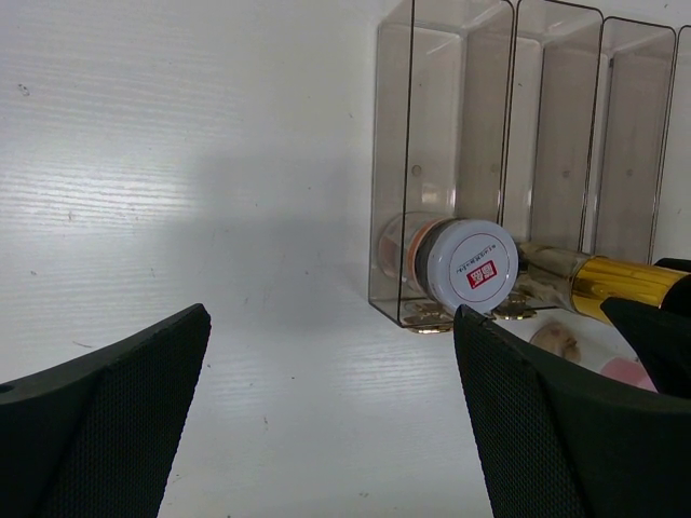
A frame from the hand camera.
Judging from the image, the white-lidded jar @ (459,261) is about 103 millimetres long.
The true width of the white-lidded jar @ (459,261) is 55 millimetres.
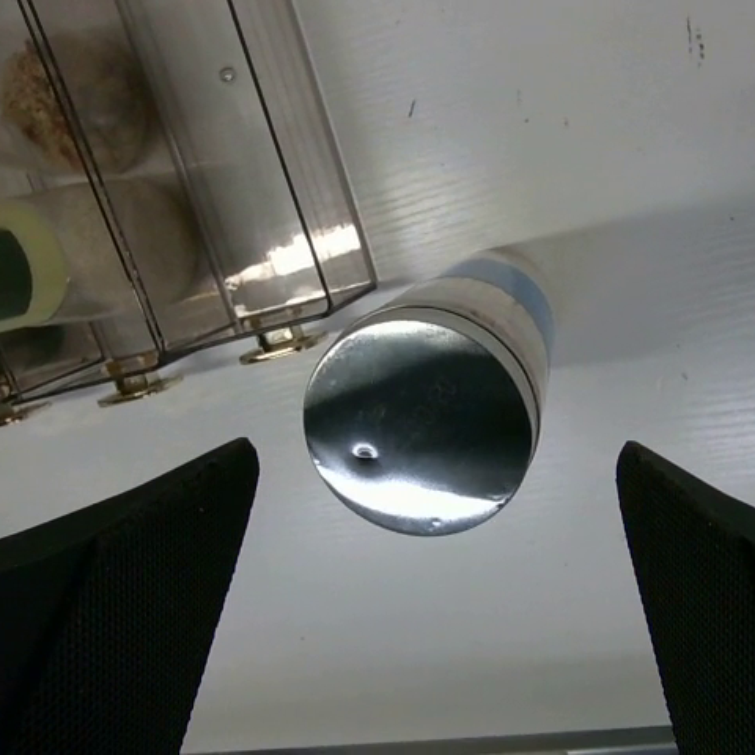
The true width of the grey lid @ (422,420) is 56 millimetres.
